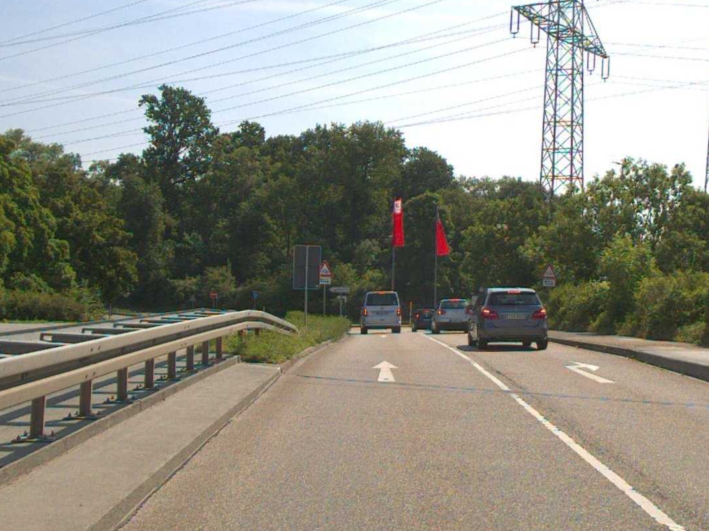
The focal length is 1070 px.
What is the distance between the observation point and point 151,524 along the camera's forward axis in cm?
671

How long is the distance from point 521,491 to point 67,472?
10.8 ft

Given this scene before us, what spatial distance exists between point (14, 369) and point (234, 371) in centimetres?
1083

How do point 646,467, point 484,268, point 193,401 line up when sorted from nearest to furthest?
point 646,467 → point 193,401 → point 484,268

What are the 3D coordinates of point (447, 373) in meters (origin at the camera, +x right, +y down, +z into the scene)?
(1.63, 1.82, 18.81)

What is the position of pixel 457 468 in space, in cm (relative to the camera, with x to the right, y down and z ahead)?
(86, 162, 888)

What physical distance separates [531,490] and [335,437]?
3115mm

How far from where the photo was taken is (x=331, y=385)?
16.2 metres

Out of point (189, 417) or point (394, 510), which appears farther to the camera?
point (189, 417)

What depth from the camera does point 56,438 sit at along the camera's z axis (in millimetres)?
8482

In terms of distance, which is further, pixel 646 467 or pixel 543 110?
pixel 543 110

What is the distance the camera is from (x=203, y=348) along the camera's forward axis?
52.0 feet

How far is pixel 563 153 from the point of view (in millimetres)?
75498

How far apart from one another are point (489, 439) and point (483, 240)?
60.3 m

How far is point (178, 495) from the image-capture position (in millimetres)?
7618

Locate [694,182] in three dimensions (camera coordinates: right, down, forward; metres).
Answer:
(18.33, -4.30, 56.88)

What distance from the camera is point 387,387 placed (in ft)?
52.2

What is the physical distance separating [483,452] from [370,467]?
133cm

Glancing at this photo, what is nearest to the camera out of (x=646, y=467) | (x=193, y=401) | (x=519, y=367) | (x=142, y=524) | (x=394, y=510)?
(x=142, y=524)

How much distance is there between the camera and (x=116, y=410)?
410 inches

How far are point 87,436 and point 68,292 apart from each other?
5087 cm

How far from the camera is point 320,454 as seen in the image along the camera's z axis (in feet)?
31.8

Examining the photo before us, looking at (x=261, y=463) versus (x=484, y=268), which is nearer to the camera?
(x=261, y=463)
